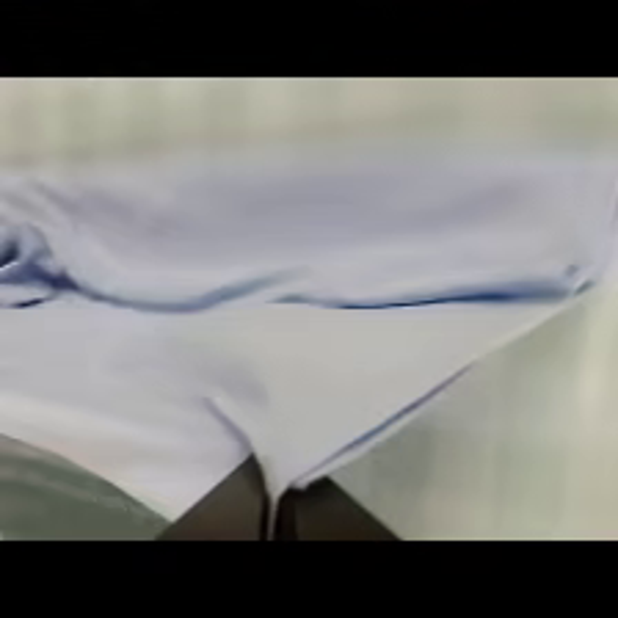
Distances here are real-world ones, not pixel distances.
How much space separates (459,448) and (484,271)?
0.106 meters

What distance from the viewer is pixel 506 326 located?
0.367 m

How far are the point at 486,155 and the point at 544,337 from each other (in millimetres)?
109

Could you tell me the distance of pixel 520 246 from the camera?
1.180ft

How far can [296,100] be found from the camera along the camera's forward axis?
418 mm

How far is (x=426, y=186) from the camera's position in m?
0.383

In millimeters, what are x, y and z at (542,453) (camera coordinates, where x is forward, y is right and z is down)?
(358, 155, 63)

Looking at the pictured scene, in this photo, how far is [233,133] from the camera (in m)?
0.449

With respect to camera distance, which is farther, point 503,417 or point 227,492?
point 503,417

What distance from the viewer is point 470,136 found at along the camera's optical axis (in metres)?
0.368

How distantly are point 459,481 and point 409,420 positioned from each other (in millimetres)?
46

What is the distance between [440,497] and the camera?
1.272 ft

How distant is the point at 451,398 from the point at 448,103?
0.174 meters

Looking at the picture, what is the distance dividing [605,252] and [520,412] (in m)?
0.098

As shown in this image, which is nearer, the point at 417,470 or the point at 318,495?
the point at 318,495

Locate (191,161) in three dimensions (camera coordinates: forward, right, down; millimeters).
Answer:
(465, -56, -134)

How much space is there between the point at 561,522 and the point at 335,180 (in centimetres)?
24.5

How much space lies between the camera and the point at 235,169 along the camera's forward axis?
0.447 meters

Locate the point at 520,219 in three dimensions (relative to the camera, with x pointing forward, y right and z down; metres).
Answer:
(0.359, 0.143, -0.070)

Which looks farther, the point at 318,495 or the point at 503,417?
the point at 503,417

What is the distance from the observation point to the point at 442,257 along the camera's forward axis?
38.3cm
